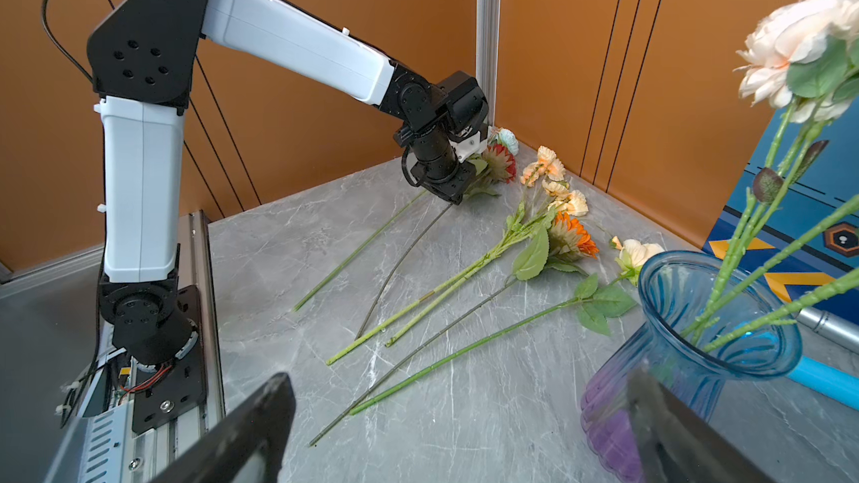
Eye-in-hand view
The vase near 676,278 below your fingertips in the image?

No.

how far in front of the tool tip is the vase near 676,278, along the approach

Approximately 0.16 m.

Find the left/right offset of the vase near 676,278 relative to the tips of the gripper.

Right by 0.18 m.

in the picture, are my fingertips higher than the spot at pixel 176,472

Yes.

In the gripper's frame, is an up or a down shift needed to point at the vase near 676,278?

Down.

